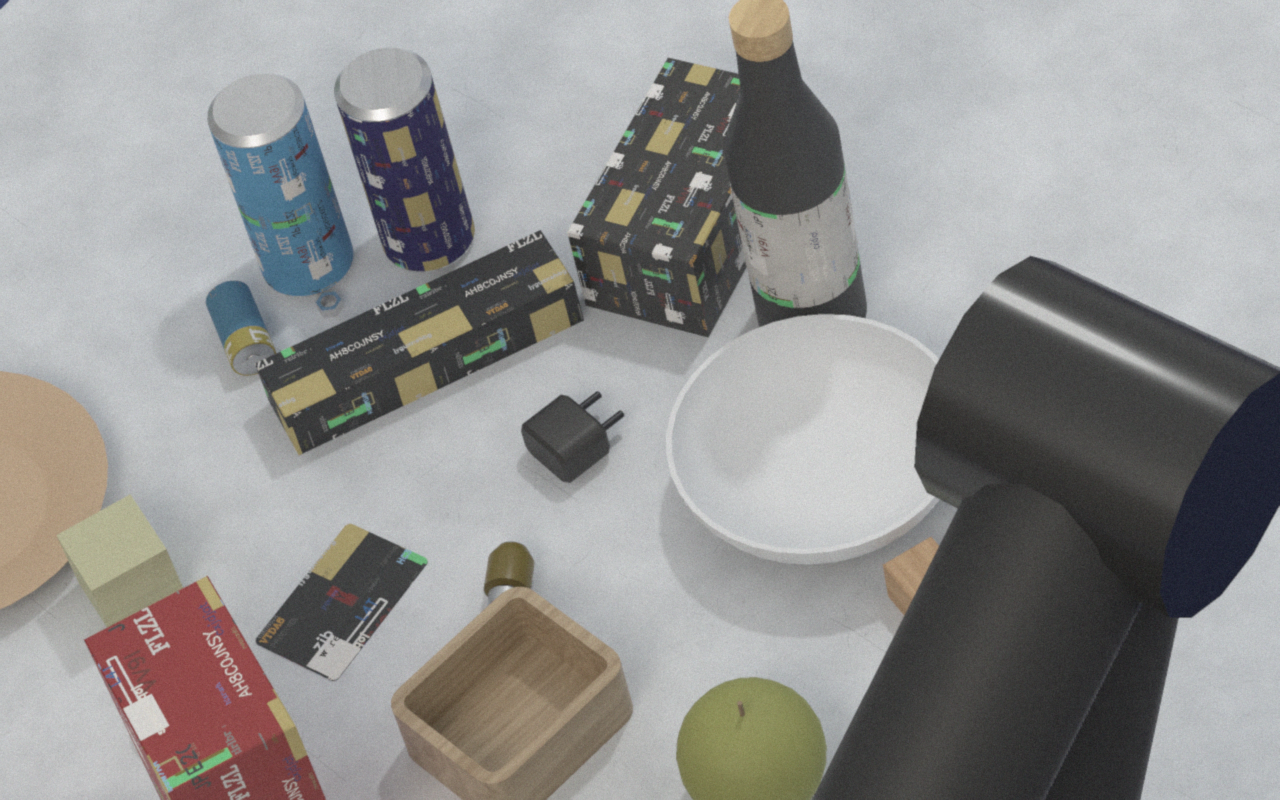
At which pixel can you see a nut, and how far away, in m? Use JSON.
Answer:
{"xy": [329, 299], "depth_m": 2.021}

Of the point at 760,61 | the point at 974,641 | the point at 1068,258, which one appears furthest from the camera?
the point at 1068,258

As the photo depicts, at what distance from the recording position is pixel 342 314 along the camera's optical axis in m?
2.02

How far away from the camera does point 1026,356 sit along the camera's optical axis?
4.370ft

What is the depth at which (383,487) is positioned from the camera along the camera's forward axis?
1.94 m

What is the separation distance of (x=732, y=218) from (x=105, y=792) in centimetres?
45.1

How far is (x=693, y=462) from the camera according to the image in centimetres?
188.9

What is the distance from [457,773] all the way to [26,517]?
320 millimetres

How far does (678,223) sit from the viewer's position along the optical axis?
1.94 meters

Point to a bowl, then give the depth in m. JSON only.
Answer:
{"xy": [804, 439], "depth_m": 1.909}

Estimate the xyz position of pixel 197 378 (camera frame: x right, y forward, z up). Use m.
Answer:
(-0.244, 2.004, 0.012)

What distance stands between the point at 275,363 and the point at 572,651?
0.25 m

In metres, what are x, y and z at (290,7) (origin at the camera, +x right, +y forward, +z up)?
(-0.209, 2.172, 0.235)

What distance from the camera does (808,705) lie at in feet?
5.76

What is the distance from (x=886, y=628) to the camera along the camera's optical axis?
183.3 centimetres

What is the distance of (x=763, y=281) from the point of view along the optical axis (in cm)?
191.3

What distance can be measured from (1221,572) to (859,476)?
539mm

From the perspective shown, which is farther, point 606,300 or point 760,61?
point 606,300

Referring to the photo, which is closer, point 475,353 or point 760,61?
point 760,61
